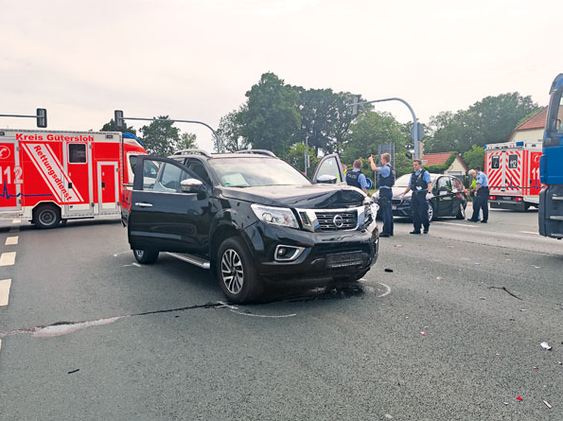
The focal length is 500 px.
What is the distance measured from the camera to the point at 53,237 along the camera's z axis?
40.4ft

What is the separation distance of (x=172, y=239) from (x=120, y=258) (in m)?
2.57

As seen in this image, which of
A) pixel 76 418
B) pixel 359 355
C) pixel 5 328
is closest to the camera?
pixel 76 418

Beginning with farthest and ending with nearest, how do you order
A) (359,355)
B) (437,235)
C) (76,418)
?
1. (437,235)
2. (359,355)
3. (76,418)

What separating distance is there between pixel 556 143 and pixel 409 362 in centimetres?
621

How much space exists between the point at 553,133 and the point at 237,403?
7.54 m

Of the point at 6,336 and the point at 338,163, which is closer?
the point at 6,336

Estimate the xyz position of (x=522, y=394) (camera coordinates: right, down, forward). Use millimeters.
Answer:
(1535, 1173, 3259)

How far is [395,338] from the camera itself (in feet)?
14.3

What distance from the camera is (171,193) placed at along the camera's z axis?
6765mm

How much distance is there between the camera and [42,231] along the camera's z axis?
45.9 ft

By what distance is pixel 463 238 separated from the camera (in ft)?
37.1

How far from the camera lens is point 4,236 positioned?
12784mm

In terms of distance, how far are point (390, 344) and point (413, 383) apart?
2.52 ft

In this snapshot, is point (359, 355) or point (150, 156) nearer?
point (359, 355)

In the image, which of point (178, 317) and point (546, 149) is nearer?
point (178, 317)

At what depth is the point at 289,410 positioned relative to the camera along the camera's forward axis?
3075mm

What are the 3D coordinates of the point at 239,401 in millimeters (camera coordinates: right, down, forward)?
(-263, 1202, 3197)

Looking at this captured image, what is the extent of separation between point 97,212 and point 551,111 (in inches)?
481

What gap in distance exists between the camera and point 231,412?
306cm

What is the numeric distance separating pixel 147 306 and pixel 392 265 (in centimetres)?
397

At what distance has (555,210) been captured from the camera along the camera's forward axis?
844cm

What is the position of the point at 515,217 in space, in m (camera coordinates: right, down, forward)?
(8.48, 0.24, 18.39)
